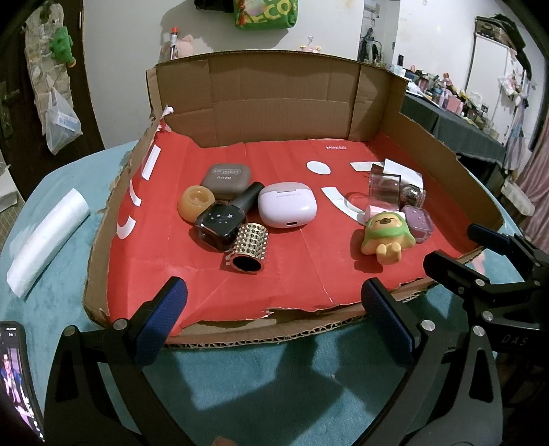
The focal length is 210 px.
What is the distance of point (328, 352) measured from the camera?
120 millimetres

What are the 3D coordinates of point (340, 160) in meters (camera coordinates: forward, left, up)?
(0.287, -0.098, 0.085)

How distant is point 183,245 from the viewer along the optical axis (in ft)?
0.537

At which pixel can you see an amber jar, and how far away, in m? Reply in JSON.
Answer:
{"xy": [195, 202], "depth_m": 0.178}

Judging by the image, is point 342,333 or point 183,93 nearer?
point 342,333

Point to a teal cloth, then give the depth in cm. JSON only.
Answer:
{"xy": [274, 395], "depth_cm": 9.9}

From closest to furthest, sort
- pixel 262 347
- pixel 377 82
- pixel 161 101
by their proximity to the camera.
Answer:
pixel 262 347 < pixel 161 101 < pixel 377 82

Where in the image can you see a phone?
[17, 377]

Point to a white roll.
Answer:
[48, 237]

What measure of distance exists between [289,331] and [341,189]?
0.182 meters

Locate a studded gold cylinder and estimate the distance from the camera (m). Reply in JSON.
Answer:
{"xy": [247, 248], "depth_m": 0.147}

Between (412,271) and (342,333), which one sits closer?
(342,333)

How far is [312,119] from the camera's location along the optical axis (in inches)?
11.50

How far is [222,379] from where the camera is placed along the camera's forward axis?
0.104 m

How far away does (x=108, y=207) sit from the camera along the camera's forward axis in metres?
0.112

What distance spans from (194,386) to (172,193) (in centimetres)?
17.1

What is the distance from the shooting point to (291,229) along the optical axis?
189 millimetres

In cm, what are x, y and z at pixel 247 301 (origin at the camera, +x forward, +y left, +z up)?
(14.2, 1.8, -5.9)

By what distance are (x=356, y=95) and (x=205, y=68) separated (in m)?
0.222

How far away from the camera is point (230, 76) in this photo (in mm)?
223

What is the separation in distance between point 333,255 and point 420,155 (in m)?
0.219

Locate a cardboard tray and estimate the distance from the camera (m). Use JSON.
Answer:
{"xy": [260, 100], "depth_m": 0.257}

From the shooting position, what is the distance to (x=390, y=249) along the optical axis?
0.483ft
